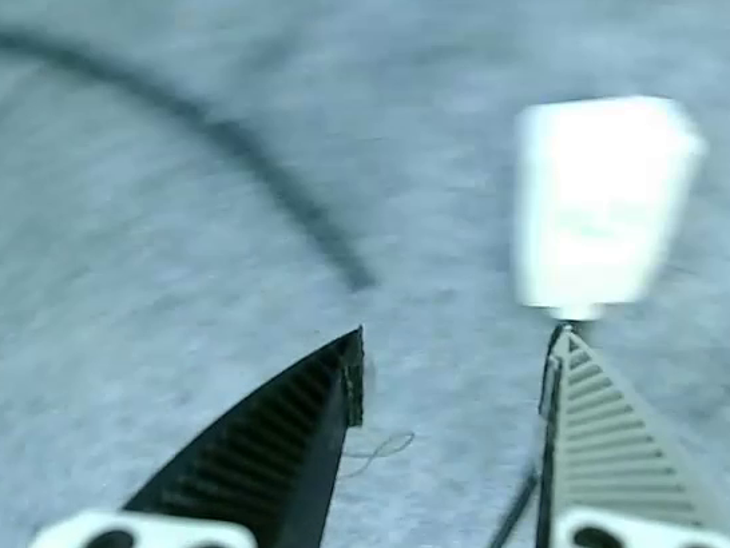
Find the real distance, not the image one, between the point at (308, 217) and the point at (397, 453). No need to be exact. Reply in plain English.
Roughly 4 in in a straight line.
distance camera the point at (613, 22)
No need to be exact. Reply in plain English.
I'd estimate 5 in.
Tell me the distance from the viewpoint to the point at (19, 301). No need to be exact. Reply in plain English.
That's 7 in.
